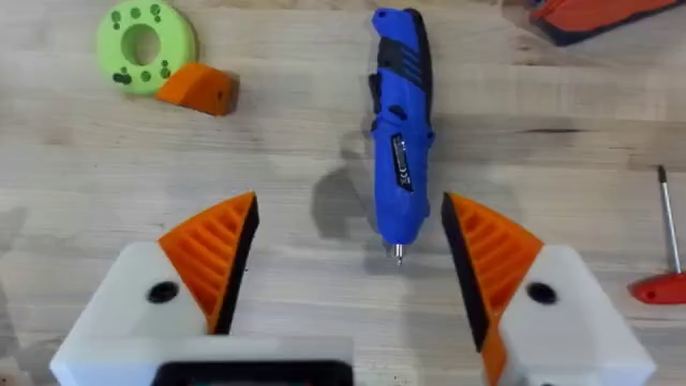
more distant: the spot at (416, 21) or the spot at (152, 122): spot at (152, 122)
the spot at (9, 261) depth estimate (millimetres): 407
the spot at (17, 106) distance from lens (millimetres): 392
